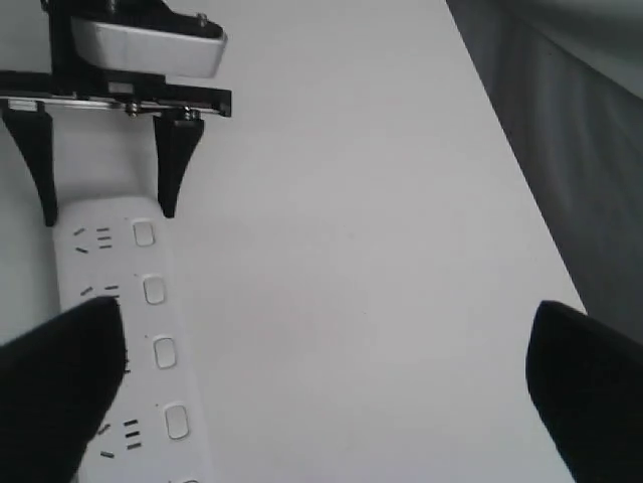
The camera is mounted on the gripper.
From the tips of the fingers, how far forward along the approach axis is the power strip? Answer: 0.208 metres
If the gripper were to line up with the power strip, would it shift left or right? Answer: Left
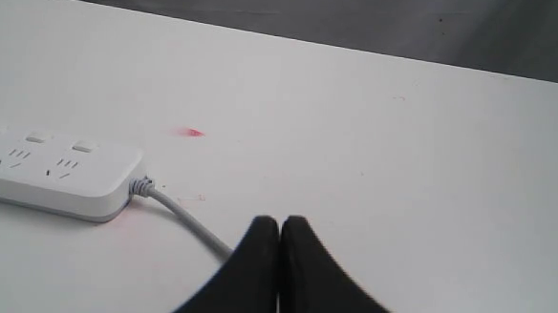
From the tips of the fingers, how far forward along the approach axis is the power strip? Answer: 0.235 metres
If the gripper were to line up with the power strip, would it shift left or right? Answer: Left
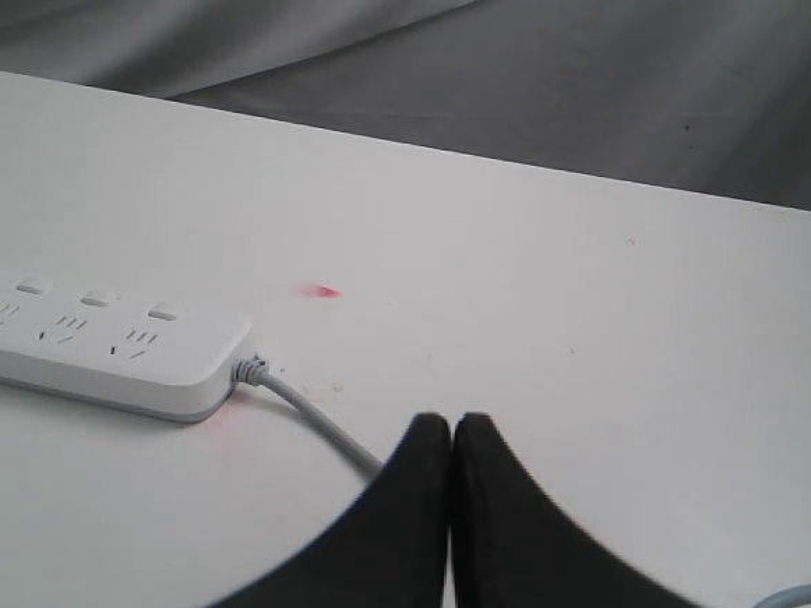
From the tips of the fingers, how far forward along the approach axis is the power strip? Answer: 0.234 metres
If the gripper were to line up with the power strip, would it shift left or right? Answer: Left
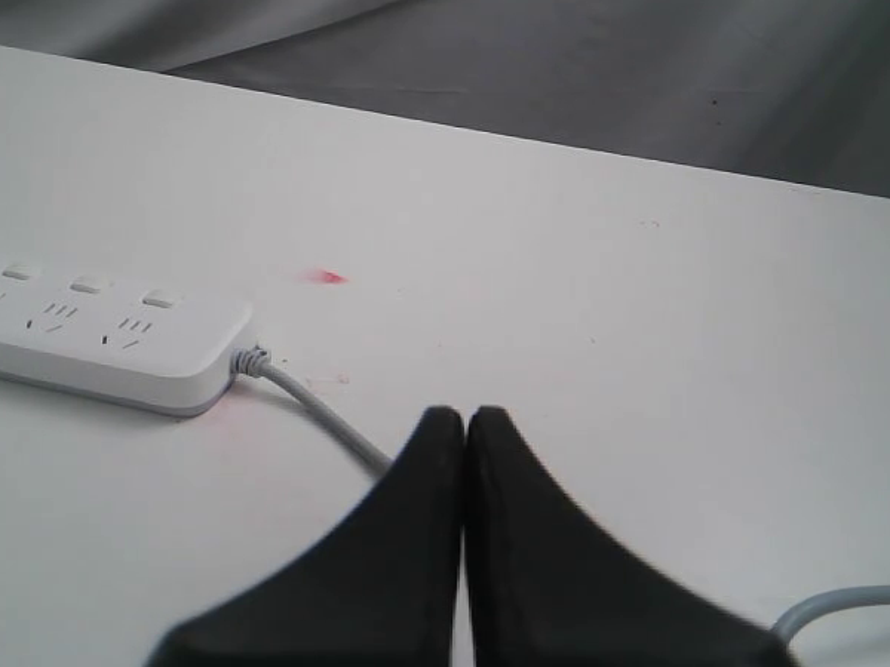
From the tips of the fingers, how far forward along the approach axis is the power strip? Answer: 0.235 metres
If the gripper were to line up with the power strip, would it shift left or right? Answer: Left
